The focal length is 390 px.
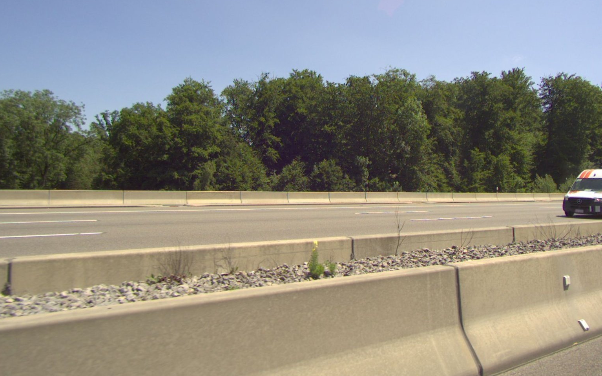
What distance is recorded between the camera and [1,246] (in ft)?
25.9

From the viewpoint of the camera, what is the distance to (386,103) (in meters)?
66.7

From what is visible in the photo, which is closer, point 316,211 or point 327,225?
point 327,225

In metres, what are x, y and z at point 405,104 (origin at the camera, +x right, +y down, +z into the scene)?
(18.58, -14.30, 69.01)

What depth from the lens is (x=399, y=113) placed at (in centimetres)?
6904

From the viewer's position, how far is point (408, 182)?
229ft

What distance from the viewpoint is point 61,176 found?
76.1 metres

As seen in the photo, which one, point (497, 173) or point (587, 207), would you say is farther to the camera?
point (497, 173)

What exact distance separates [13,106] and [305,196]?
59635mm

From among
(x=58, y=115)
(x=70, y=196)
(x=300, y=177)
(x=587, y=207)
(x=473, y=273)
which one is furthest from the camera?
(x=58, y=115)

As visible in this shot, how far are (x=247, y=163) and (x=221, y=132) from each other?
22.5 ft

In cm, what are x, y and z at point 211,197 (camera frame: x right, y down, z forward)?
(-556, 54, 2394)

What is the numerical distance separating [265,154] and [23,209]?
5706cm

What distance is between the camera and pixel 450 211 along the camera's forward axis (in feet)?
68.1

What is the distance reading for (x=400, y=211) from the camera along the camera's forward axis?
64.4 feet

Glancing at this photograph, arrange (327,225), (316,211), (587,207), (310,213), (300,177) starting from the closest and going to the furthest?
(327,225) → (310,213) → (316,211) → (587,207) → (300,177)

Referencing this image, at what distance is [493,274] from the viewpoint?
3564 mm

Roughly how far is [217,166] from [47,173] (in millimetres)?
37612

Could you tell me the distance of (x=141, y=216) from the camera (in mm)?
14683

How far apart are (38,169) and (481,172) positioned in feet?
287

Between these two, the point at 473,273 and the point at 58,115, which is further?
the point at 58,115

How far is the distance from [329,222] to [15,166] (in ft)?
235

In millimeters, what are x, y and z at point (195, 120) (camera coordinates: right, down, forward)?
(-15895, -9797, 57927)
